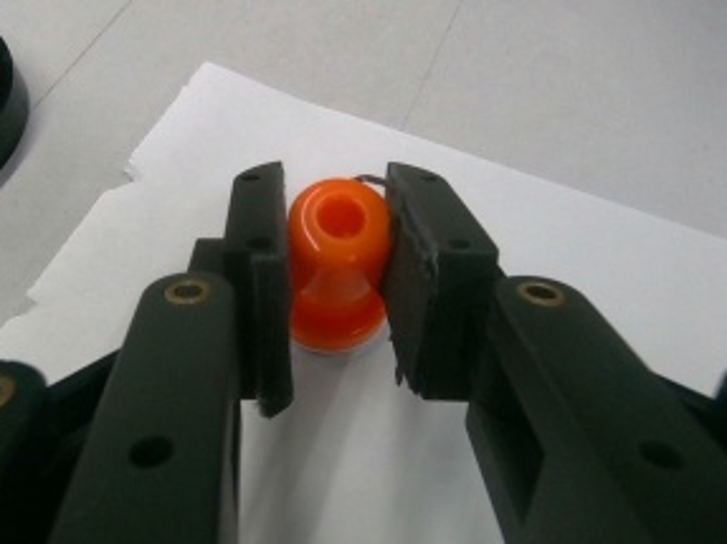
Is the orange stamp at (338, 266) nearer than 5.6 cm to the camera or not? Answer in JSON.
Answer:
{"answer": false}
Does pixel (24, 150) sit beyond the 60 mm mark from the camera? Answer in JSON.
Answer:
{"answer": true}
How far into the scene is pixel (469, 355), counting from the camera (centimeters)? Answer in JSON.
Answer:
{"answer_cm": 8}
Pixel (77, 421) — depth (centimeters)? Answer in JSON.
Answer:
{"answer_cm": 6}
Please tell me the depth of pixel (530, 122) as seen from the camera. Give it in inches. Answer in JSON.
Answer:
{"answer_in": 6}
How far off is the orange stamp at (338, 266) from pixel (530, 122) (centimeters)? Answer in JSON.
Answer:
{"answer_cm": 9}
